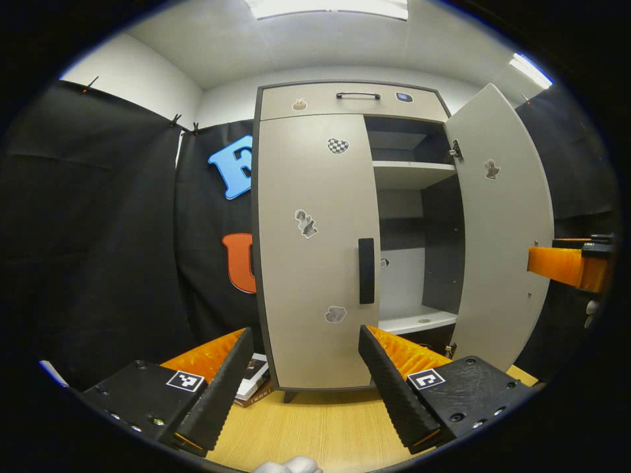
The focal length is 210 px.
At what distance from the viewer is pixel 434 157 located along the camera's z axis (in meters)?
0.506

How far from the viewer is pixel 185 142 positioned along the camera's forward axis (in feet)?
2.850

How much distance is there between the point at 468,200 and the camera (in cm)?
37.9

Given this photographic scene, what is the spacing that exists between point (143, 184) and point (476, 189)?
109.4 cm

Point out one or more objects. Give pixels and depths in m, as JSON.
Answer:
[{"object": "beige double-door shoe cabinet", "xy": [318, 98], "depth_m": 0.424}, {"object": "top drawer", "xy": [350, 100], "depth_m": 0.419}, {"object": "dark vertical handle", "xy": [366, 270], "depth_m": 0.380}]

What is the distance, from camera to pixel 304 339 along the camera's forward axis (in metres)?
0.426

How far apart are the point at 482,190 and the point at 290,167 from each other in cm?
40.9

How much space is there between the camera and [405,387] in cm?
6.1

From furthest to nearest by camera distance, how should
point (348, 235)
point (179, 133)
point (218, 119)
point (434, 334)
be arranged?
point (218, 119) > point (179, 133) > point (434, 334) > point (348, 235)

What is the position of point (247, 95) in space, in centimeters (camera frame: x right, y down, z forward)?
(-43.9, -106.3, 104.2)

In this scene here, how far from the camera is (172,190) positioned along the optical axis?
0.792 meters

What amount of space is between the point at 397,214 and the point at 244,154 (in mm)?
763

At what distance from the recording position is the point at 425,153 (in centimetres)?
55.4

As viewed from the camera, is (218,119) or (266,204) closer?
(266,204)

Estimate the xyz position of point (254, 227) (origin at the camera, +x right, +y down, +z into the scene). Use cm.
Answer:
(-12.4, -2.1, 41.6)

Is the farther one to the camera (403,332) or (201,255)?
(201,255)

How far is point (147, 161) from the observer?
63.2cm

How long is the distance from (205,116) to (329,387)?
65.58 inches
